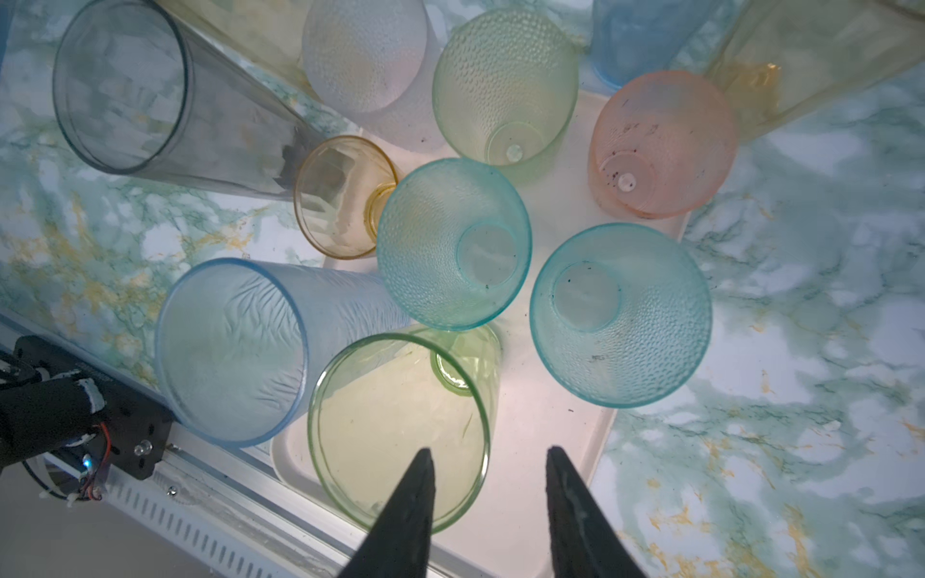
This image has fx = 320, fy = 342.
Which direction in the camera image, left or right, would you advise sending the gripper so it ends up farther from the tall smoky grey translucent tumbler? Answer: Right.
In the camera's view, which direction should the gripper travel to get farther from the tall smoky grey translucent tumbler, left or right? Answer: Right.
